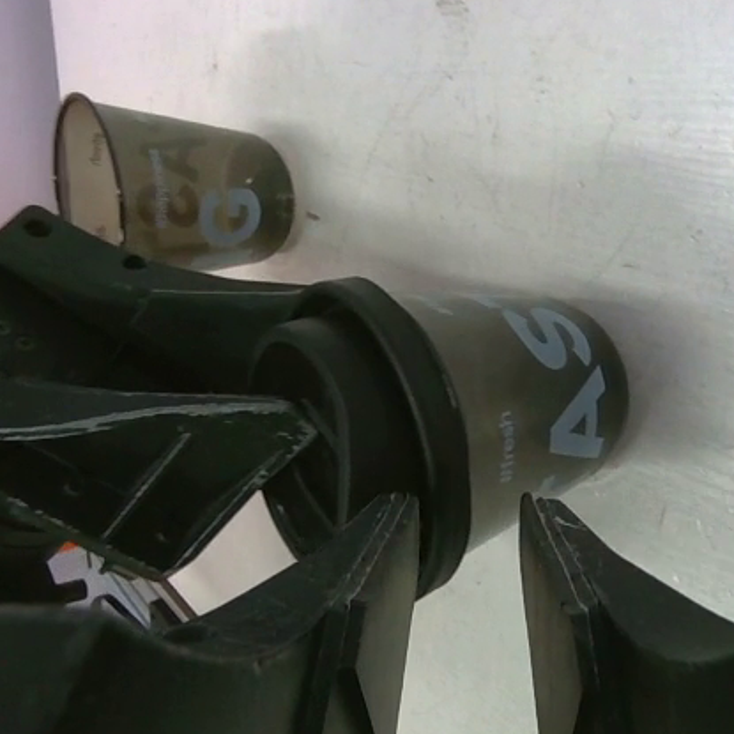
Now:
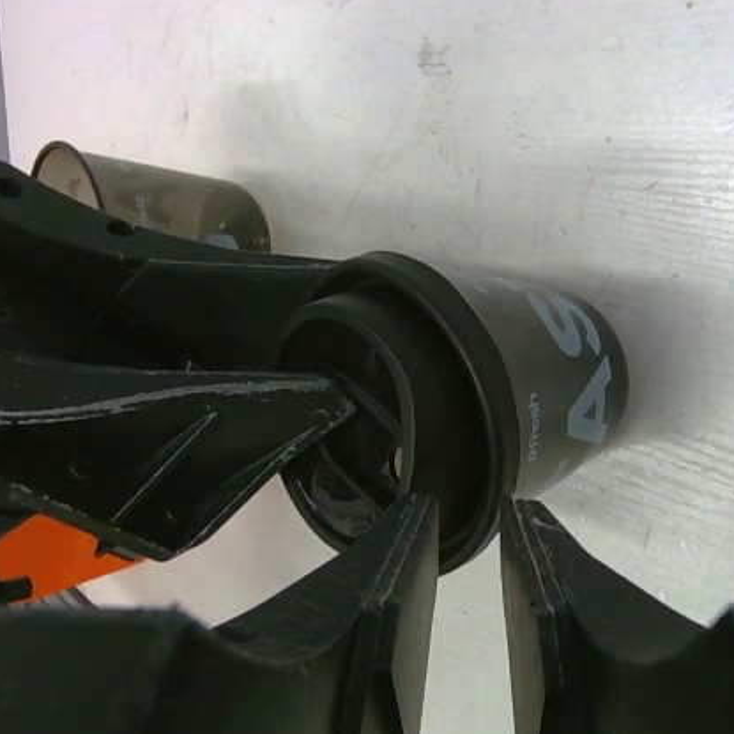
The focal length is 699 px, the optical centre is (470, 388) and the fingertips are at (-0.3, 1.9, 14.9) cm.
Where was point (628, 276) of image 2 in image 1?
[648, 234]
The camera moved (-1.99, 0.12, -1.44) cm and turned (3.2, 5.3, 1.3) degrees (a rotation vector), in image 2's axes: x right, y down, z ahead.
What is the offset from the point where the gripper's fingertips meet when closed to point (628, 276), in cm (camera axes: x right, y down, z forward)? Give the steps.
In image 1: (648, 234)
Lens distortion: small
Corrected for the turn = (648, 234) rotated by (-3.2, -5.3, -1.3) degrees = (576, 274)
Disparity in x = 576 - 628 = -52 px
Pixels from centre = 576 - 470 = 106 px
Depth = (focal length * move right - pixels from centre * move ahead) / disparity = (699 * (-1.99) - 106 * (-1.44)) / (-52) = (-1391.01 - (-152.64)) / (-52) = -1238.37 / (-52) = 23.8 cm
Right of the camera = (x - centre x) * depth / focal length = (628 - 470) * 23.8 / 699 = 5.4 cm
Down from the camera = (y - centre y) * depth / focal length = (276 - 388) * 23.8 / 699 = -3.8 cm
Offset = (right, down, depth) - fingertips = (5.4, -3.8, 23.8) - (-0.3, 1.9, 14.9) = (5.7, -5.7, 8.9) cm
Between the fingers? no
